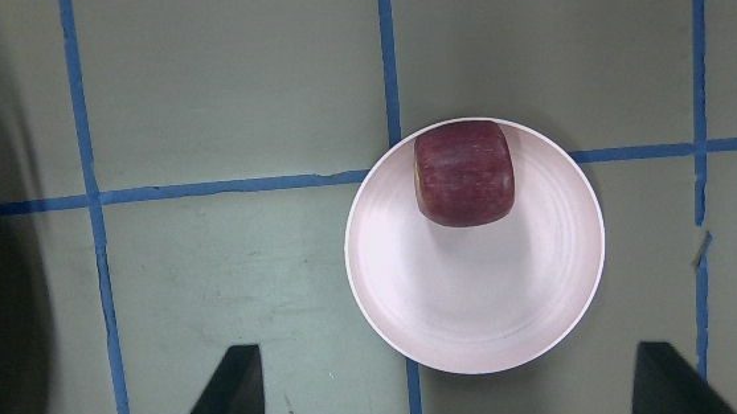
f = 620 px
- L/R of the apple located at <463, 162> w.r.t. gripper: right
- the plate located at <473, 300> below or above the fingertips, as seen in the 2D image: above
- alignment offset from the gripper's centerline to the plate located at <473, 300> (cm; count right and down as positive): [3.8, 10.4]
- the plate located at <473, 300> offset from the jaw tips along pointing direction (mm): 327
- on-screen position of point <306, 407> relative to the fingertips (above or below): below
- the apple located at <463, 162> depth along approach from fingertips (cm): 25.9
